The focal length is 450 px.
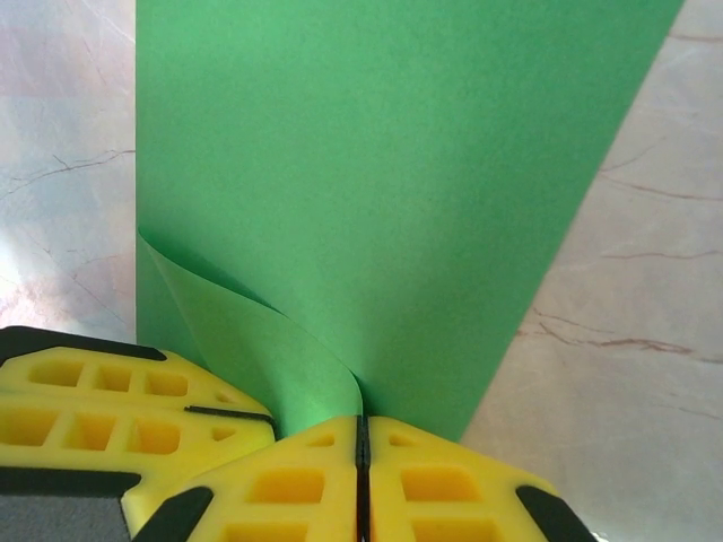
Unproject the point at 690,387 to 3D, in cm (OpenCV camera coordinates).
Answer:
(4.9, 1.7, 6.4)

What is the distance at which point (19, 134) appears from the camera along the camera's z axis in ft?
0.452

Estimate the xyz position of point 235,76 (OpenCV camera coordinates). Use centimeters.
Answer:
(-2.4, -3.9, 8.8)

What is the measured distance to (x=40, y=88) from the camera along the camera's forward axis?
4.88 inches

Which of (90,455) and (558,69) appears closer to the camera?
(558,69)

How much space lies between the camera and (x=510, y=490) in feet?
0.203

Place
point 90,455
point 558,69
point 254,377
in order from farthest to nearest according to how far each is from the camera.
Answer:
point 254,377 > point 90,455 > point 558,69

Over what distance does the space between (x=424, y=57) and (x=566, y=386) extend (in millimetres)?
58

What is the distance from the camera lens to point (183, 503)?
0.060 m

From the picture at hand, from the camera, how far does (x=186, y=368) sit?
0.393 ft

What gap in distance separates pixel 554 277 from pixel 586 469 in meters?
0.035

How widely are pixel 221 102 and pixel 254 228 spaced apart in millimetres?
27

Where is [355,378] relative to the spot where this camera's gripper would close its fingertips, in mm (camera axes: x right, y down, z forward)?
(-2, -12, 4)

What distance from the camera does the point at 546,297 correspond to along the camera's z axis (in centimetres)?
7.0

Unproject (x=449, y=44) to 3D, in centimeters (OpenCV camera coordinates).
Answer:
(1.4, -3.4, 6.6)

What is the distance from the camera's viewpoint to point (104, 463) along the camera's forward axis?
8.4cm

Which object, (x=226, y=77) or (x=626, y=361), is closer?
(x=626, y=361)

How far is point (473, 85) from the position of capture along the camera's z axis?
2.59 inches

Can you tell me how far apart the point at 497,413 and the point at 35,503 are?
3.23 inches

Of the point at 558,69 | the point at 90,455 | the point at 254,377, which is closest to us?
the point at 558,69

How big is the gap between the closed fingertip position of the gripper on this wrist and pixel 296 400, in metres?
0.022

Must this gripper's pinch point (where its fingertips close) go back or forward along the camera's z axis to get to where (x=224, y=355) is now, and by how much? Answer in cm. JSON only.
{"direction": "forward", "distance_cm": 2.4}

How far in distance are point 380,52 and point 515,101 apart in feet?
0.077

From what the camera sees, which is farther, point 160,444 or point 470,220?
point 160,444

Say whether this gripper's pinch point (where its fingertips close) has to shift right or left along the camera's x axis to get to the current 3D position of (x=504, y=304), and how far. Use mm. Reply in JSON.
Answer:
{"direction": "right", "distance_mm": 23}

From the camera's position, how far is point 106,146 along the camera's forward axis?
0.383 ft
